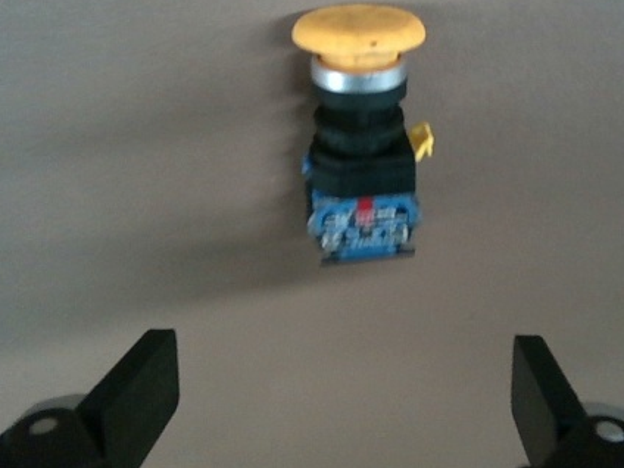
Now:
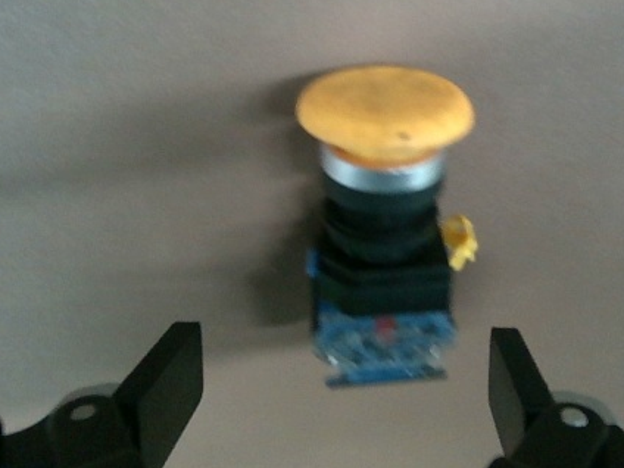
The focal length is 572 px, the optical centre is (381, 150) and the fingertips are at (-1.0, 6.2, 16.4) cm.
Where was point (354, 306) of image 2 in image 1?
[340, 190]
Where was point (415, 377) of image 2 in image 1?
[390, 254]
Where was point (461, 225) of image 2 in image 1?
[423, 129]
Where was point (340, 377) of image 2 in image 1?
[330, 255]
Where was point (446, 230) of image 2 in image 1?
[412, 135]
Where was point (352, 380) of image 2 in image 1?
[340, 257]
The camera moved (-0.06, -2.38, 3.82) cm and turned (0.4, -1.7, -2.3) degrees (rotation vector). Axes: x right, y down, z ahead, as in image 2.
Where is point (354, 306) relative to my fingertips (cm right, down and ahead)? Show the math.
In image 1: (340, 190)
Lens distortion: small
Corrected for the turn = (340, 190) rotated by (-0.4, 1.7, 2.3) degrees = (355, 193)
Disparity in y = 193 - 306 = -113 px
Pixels from centre = 193 - 150 = 43 px
Depth = (focal length * move down - pixels from centre * move ahead) / disparity = (572 * (-2.38) - 43 * 3.82) / (-113) = (-1361.36 - 164.26) / (-113) = -1525.62 / (-113) = 13.5 cm
Right of the camera = (x - centre x) * depth / focal length = (354 - 381) * 13.5 / 572 = -0.6 cm
Down from the camera = (y - centre y) * depth / focal length = (306 - 150) * 13.5 / 572 = 3.7 cm
From the fingertips = (right, down, depth) - fingertips = (-0.6, 3.7, 13.5) - (-1.0, 6.2, 16.4) = (0.4, -2.5, -2.9) cm
If I closed now, would that point be between the fingertips? no
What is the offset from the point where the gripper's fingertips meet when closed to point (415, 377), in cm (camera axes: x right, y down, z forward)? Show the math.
In image 1: (390, 254)
Lens distortion: small
Corrected for the turn = (390, 254) rotated by (-0.4, 1.7, 2.3) degrees = (403, 259)
Disparity in y = 259 - 377 = -118 px
Pixels from centre = 259 - 150 = 109 px
Depth = (focal length * move down - pixels from centre * move ahead) / disparity = (572 * (-2.38) - 109 * 3.82) / (-118) = (-1361.36 - 416.38) / (-118) = -1777.74 / (-118) = 15.1 cm
Right of the camera = (x - centre x) * depth / focal length = (415 - 381) * 15.1 / 572 = 0.9 cm
Down from the camera = (y - centre y) * depth / focal length = (377 - 150) * 15.1 / 572 = 6.0 cm
From the fingertips = (right, down, depth) - fingertips = (0.9, 6.0, 15.1) - (-1.0, 6.2, 16.4) = (1.9, -0.2, -1.3) cm
If I closed now, would that point be between the fingertips? yes
